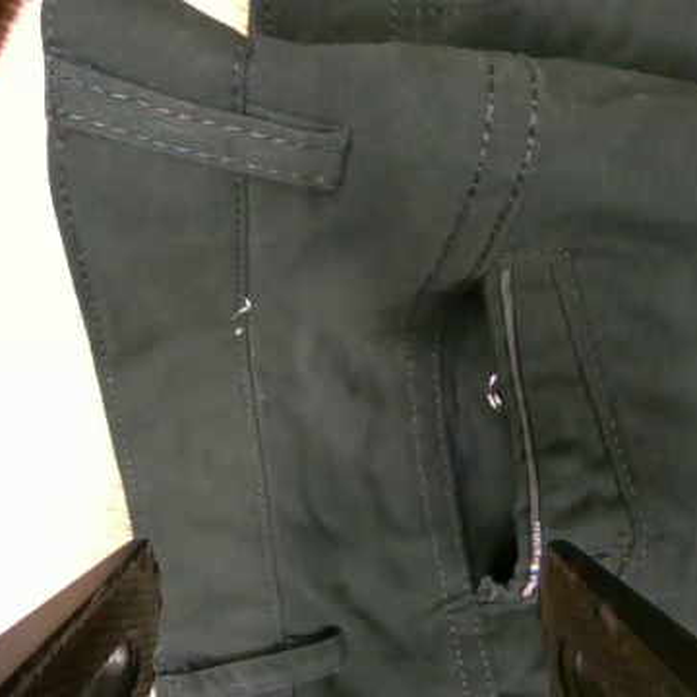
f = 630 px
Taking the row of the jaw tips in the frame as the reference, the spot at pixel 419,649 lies below it.
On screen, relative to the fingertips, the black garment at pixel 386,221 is higher.
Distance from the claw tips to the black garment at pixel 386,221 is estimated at 62 millimetres.
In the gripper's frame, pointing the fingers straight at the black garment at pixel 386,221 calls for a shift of 7 millimetres to the right and 42 millimetres up.
